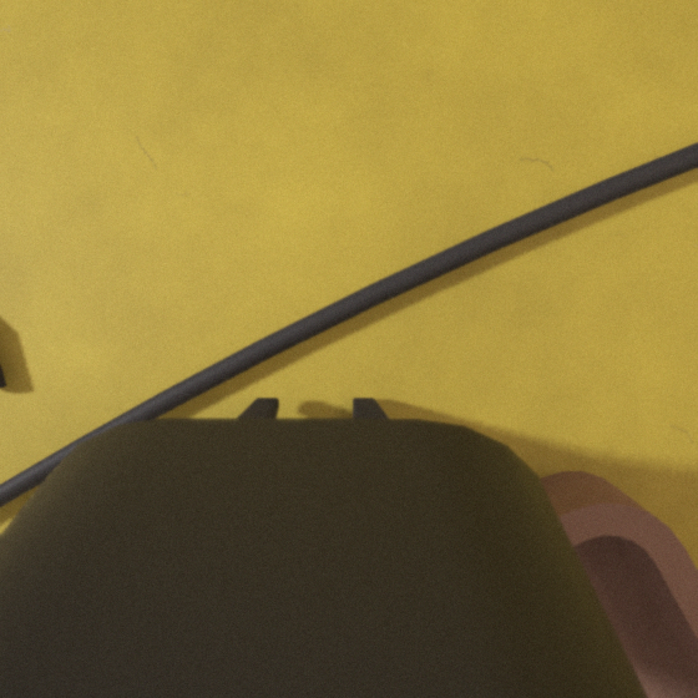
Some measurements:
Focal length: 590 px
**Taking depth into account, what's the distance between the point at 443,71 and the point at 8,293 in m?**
Just about 0.145 m.

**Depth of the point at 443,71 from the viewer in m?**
About 0.163 m.

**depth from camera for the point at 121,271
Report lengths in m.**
The camera is 0.177 m from the point at 121,271.

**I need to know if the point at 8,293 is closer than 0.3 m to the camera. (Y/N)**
Y

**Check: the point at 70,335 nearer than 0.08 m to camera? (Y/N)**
N

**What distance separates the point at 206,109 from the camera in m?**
Depth: 0.173 m.

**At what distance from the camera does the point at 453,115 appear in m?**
The camera is 0.163 m from the point at 453,115.

